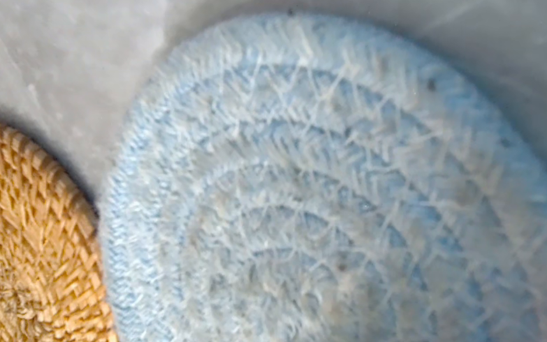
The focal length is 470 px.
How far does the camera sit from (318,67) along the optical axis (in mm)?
78

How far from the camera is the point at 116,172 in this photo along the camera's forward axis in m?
0.110

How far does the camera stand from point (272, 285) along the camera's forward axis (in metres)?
0.094

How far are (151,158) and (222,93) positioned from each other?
0.024m

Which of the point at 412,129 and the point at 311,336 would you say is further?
the point at 311,336

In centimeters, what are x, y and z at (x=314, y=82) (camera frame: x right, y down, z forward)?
(0.7, -1.4, 7.9)

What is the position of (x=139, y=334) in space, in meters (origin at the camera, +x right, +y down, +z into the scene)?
(-0.033, 0.038, 0.121)

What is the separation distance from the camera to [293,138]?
84mm

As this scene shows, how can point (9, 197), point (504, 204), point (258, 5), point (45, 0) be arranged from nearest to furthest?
point (504, 204) < point (258, 5) < point (45, 0) < point (9, 197)

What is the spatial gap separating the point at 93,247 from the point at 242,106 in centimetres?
6.6

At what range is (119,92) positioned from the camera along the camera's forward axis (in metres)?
0.115

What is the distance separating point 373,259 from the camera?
0.080m

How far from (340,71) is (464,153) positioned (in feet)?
0.076

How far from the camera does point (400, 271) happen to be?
7.8 cm

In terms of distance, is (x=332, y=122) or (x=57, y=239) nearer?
(x=332, y=122)

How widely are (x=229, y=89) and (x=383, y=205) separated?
0.034 m

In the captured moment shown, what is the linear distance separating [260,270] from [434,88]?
4.8cm

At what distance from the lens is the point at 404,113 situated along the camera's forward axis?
0.071 meters

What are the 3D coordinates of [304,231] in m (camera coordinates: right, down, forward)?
(0.006, 0.010, 0.087)

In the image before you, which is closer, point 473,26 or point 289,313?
point 473,26

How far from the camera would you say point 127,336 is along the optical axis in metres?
0.124

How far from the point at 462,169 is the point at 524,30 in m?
0.020

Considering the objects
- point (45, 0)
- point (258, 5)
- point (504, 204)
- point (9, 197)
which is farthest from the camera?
point (9, 197)
